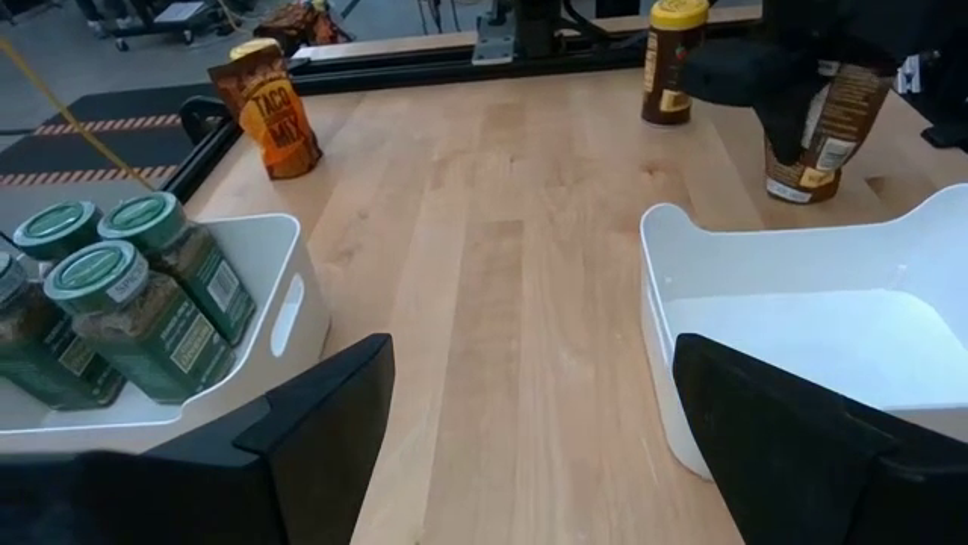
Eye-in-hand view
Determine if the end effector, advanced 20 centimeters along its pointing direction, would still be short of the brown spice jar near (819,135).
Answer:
Yes.
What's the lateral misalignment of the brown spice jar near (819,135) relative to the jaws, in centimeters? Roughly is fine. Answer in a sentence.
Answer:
Centering the tool tip on the brown spice jar near (819,135) calls for a sideways translation of 23 centimeters right.
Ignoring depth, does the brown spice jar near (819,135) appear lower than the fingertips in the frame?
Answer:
No.
